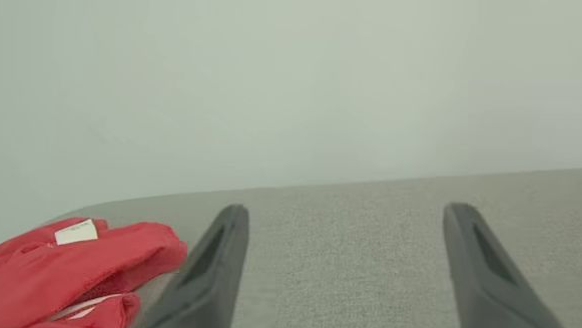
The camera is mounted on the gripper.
What depth would a depth sensor at the camera report for point (129, 77)?

62.9 centimeters

How much more depth does point (207, 80) have than point (580, 277)?

33.5 centimeters

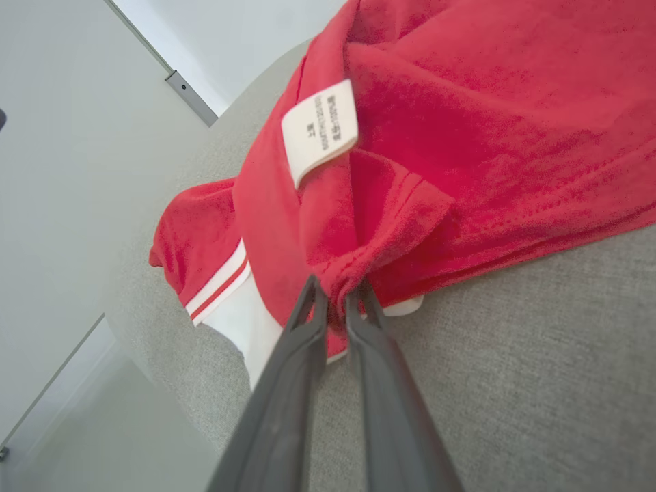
What depth would a depth sensor at the camera report for point (546, 272)?

10.8 centimeters

How much more depth does point (30, 190) have than point (465, 59)?

70.8 centimeters

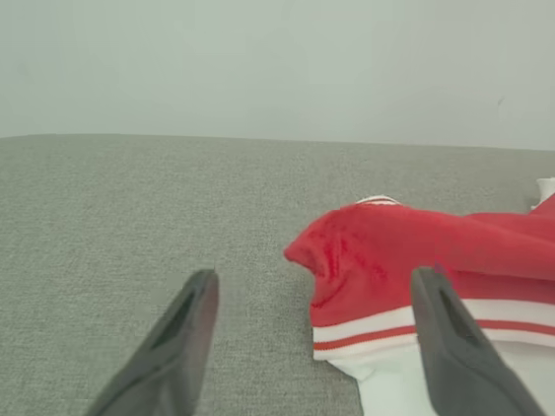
What depth would a depth sensor at the camera report for point (469, 259)?

18.8 centimeters

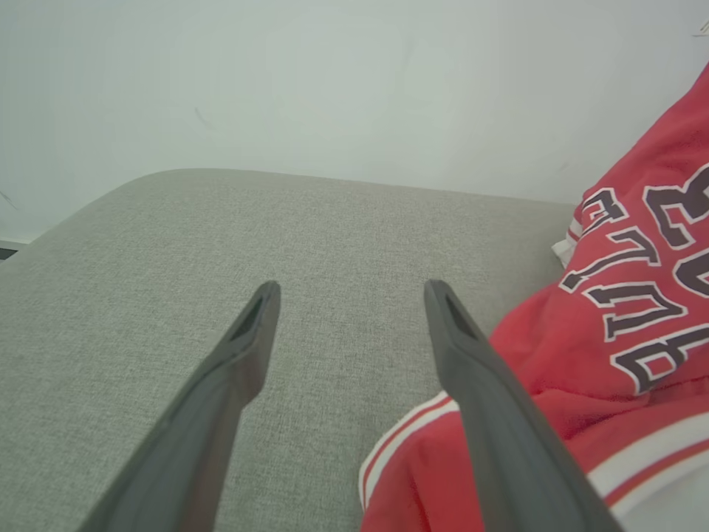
What depth would a depth sensor at the camera report for point (395, 402)?

18.5 centimeters

